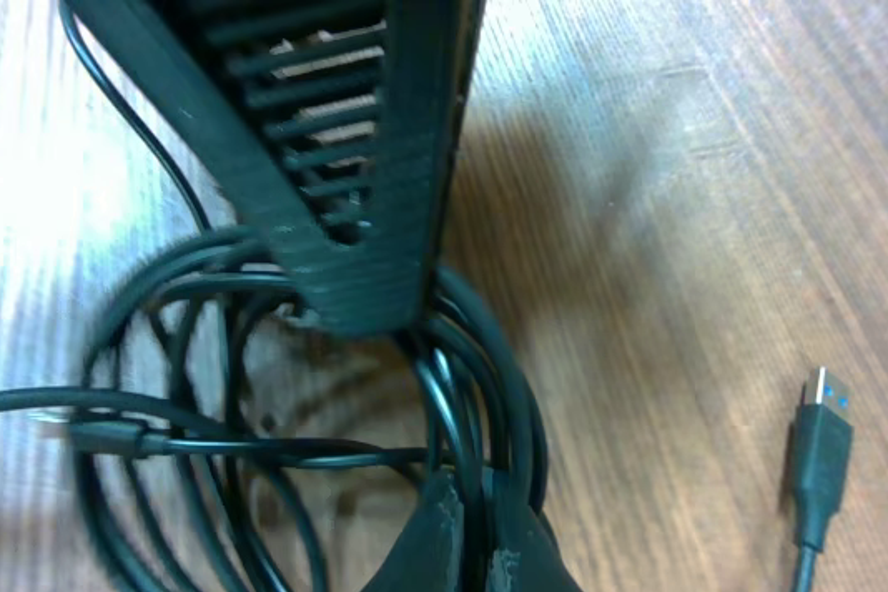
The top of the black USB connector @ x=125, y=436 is 2 centimeters above the work surface.
